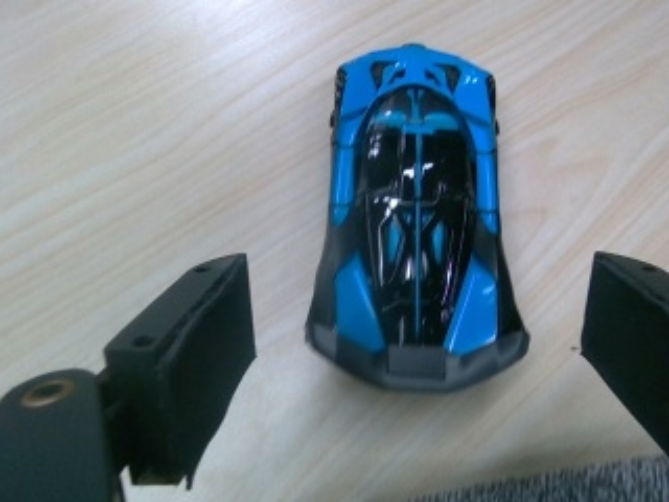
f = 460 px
Question: How much extra depth does pixel (70, 67) have over pixel (220, 339)?
Answer: The extra depth of pixel (70, 67) over pixel (220, 339) is 14.0 centimetres.

Question: Say the depth of the blue toy car at (412, 210).
Answer: The depth at the blue toy car at (412, 210) is 15.2 centimetres.

Question: what depth is pixel (644, 337) at
Answer: From the viewpoint of this photo, pixel (644, 337) is 7.5 centimetres away.

Question: Does the camera see pixel (180, 128) at a greater distance than pixel (314, 436)? Return a boolean.
Answer: True

Question: How far is pixel (582, 199) from me, looking through this camera?
Answer: From the viewpoint of this photo, pixel (582, 199) is 18.4 centimetres away.

Question: So how far away from us is pixel (481, 222) in this picture?
Answer: The distance between the lens and pixel (481, 222) is 15.2 centimetres.

Question: From pixel (180, 128), how far is the blue toy car at (412, 210)?
Answer: In the real scene, pixel (180, 128) and the blue toy car at (412, 210) are separated by 11.8 centimetres, point to point.

